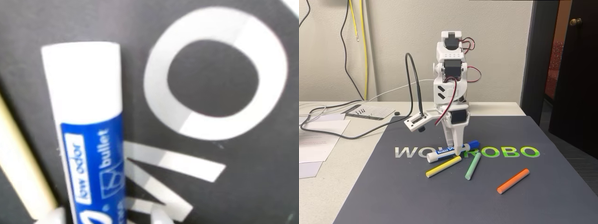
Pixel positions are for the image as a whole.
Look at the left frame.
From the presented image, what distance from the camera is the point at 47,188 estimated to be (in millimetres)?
76

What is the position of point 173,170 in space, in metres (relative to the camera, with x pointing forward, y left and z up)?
(0.079, -0.008, -0.021)

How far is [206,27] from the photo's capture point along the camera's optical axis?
0.202 ft

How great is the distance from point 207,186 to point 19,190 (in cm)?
6.5

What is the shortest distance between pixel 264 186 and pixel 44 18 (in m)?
0.09

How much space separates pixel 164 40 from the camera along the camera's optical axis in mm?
63

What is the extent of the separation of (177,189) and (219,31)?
0.179ft

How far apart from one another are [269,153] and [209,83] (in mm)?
32

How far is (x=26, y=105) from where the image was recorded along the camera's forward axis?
7.1cm

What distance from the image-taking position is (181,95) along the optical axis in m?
0.07

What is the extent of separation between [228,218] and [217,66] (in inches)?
2.28

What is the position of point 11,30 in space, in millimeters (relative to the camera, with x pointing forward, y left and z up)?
(62, 39, 23)

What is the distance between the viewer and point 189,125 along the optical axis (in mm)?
72

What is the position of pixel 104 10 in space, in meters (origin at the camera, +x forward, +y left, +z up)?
(0.060, 0.012, 0.027)

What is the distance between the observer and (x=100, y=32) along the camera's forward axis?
0.204 ft

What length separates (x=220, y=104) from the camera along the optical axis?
7.0cm

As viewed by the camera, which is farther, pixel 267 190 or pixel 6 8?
pixel 267 190

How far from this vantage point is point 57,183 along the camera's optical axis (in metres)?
0.08
